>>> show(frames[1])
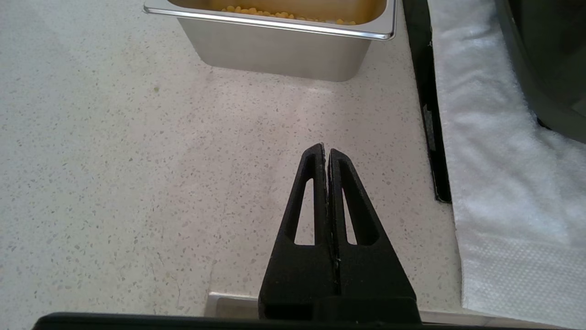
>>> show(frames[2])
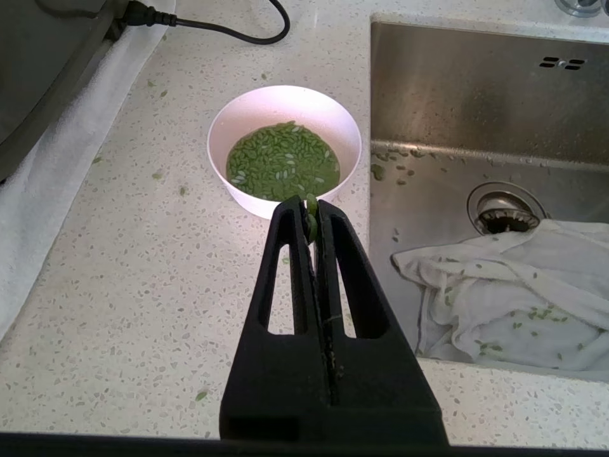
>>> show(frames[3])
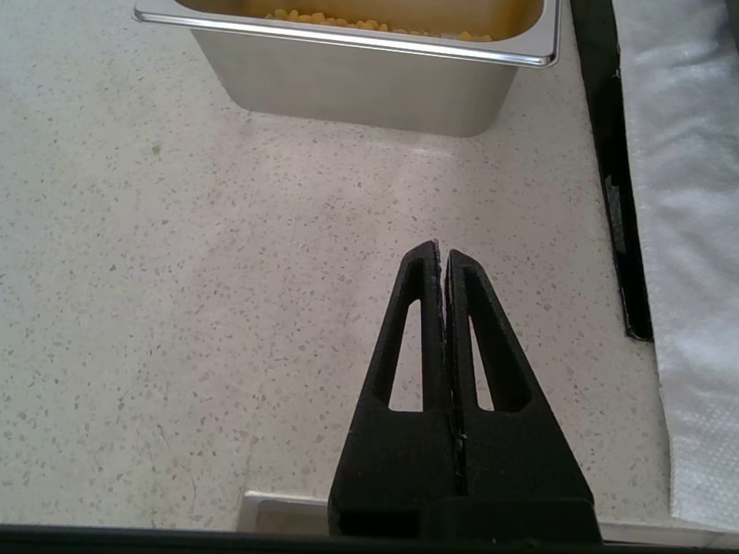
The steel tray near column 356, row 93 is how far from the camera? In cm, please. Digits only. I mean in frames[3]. 31.6
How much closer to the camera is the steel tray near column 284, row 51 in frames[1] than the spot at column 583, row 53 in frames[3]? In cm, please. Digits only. 7.6
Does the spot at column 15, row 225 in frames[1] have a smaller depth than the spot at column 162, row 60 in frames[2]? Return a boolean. true
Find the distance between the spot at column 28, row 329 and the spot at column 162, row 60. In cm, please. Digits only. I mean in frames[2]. 31.5
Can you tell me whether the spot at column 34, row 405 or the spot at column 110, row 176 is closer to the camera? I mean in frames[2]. spot at column 34, row 405
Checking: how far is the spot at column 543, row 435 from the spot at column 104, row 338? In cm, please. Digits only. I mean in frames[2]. 30.9
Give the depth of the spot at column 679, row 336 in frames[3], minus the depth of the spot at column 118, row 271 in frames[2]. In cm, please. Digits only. -6.1
